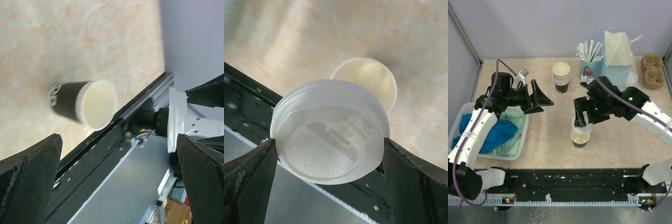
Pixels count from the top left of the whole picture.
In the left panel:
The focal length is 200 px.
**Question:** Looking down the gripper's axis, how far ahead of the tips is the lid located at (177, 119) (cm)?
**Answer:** About 6.9 centimeters

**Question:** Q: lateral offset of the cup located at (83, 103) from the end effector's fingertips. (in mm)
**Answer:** Left: 55 millimeters

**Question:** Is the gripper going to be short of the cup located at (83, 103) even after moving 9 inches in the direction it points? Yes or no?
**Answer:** No

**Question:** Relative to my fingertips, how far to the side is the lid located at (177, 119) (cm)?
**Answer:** Right: 7.0 centimeters

